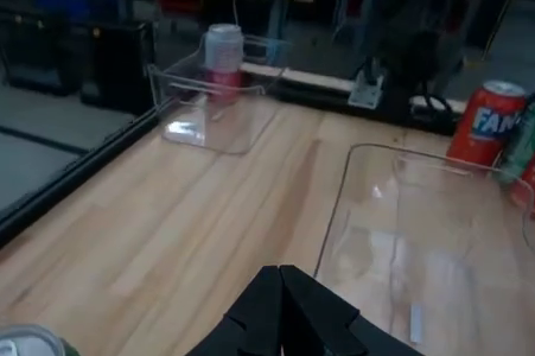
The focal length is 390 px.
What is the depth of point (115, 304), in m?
0.358
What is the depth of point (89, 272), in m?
0.386
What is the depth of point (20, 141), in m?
2.264
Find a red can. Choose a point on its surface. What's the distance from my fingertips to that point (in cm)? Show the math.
Where the fingertips would meet: at (275, 284), depth ≈ 11.0 cm
Red can: at (496, 101), depth ≈ 50.4 cm
Ahead = object depth - fingertip depth = 50.4 - 11.0 = 39.4 cm
Right of the fingertips ≈ 33.0 cm
Down from the fingertips ≈ -17.3 cm
Distance = √(ahead² + right² + down²) = √(39.4² + 33.0² + (-17.3)²) = 54.2 cm
